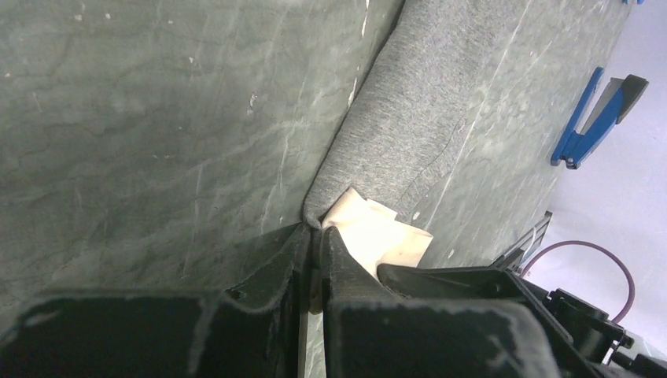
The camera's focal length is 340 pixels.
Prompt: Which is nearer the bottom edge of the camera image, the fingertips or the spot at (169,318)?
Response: the spot at (169,318)

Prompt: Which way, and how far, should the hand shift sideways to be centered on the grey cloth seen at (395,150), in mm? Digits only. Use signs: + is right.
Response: +37

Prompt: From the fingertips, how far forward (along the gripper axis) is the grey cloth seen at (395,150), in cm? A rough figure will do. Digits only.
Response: 4

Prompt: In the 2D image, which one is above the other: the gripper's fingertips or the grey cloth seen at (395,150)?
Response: the grey cloth seen at (395,150)

